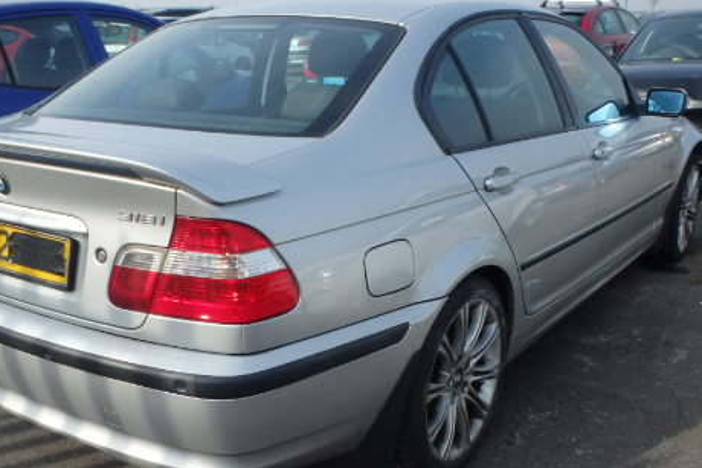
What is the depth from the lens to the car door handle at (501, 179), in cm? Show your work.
Opposite edges: (484, 179), (519, 179)
True size across the line of sight ≈ 10.0 cm
Size in the image = 519 - 484 = 35 px
Focal length ≈ 790 px
Distance from the camera = focal length · true size / size in the image = 790 · 10.0 / 35 = 225.7 cm
